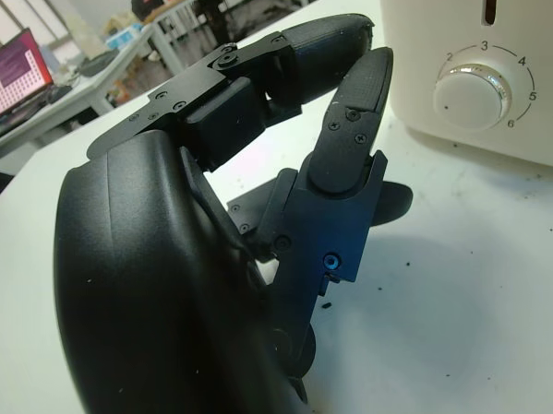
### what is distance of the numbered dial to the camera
4.3 inches.

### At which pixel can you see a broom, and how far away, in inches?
Broom not visible.

